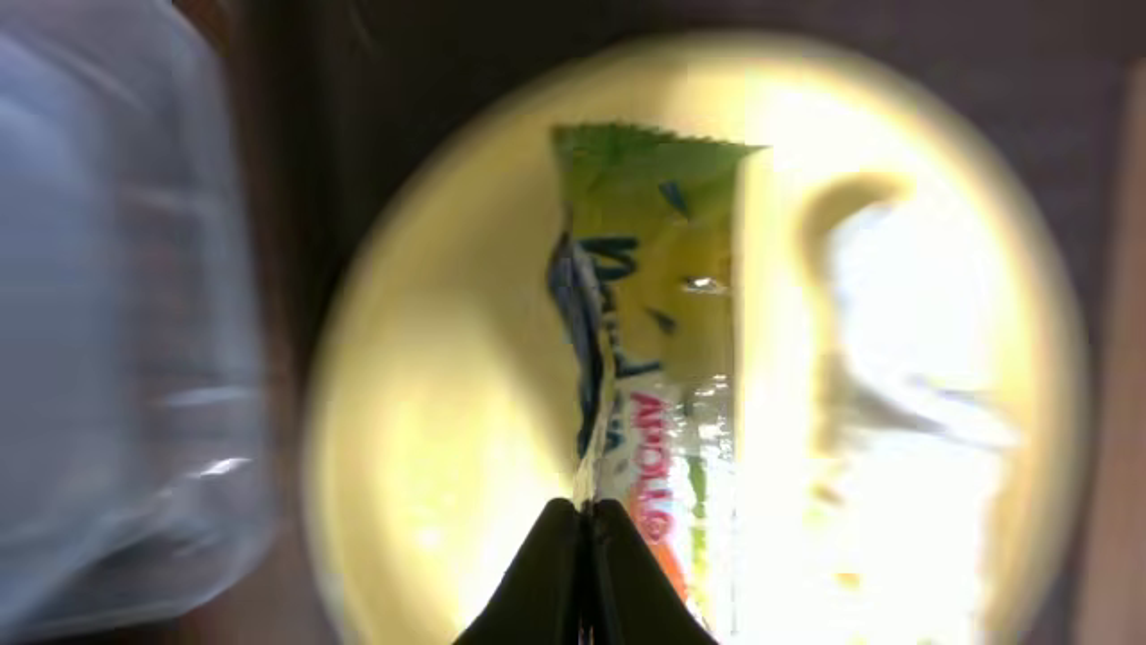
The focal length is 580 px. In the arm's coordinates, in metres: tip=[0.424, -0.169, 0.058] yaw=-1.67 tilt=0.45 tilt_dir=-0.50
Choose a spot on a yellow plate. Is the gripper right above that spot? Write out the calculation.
Yellow plate: pixel (430, 448)
Spot straight below the gripper: (534, 450)
Gap right in the image: about -0.025 m
Gap up in the image: about 0.002 m
Image right, in the arm's axes = (cos(yaw), sin(yaw)) = (cos(-1.67), sin(-1.67)) = (-0.099, -0.995)
Image up, in the arm's axes = (-sin(yaw), cos(yaw)) = (0.995, -0.099)
Move = gap right * image right + gap up * image up = -0.025 * (-0.099, -0.995) + 0.002 * (0.995, -0.099) = (0.004, 0.025) m
Goal = tip + move = (0.424, -0.169) + (0.004, 0.025) = (0.428, -0.144) m
Length of the move = sqrt(0.004^2 + 0.025^2) = 0.025 m
Lined up (within 0.02 m)? 0.025 >= 0.02, so no
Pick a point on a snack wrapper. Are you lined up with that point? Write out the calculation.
Snack wrapper: pixel (654, 359)
Spot straight below the gripper: (534, 450)
Gap right in the image: about 0.029 m
Gap up in the image: about 0.024 m
Image right, in the arm's axes = (cos(yaw), sin(yaw)) = (cos(-1.67), sin(-1.67)) = (-0.099, -0.995)
Image up, in the arm's axes = (-sin(yaw), cos(yaw)) = (0.995, -0.099)
Move = gap right * image right + gap up * image up = 0.029 * (-0.099, -0.995) + 0.024 * (0.995, -0.099) = (0.021, -0.031) m
Goal = tip + move = (0.424, -0.169) + (0.021, -0.031) = (0.445, -0.200) m
Length of the move = sqrt(0.021^2 + (-0.031)^2) = 0.037 m
Lined up (within 0.02 m)? 0.037 >= 0.02, so no
